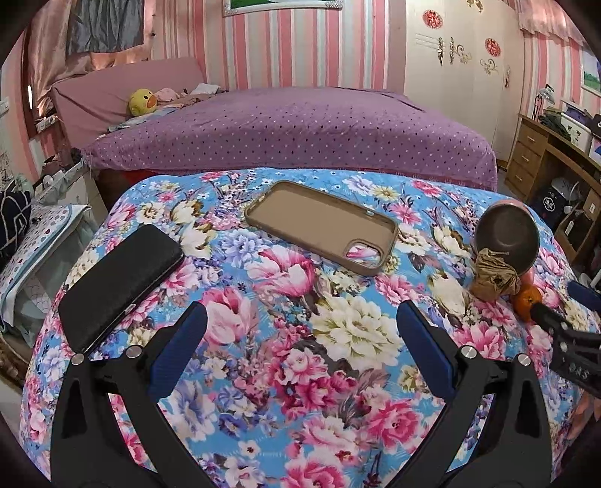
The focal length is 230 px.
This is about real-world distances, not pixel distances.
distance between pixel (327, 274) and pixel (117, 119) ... 180 cm.
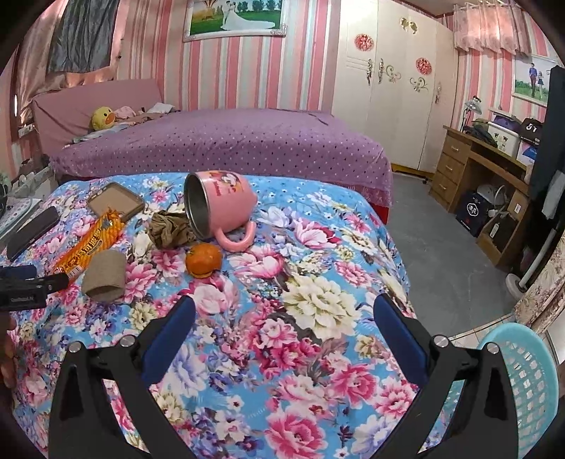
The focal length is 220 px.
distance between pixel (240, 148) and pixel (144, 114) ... 180 cm.
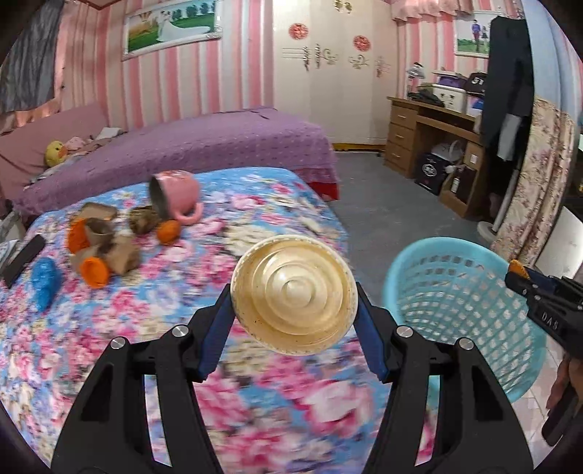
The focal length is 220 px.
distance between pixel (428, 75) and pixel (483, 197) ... 137 cm.
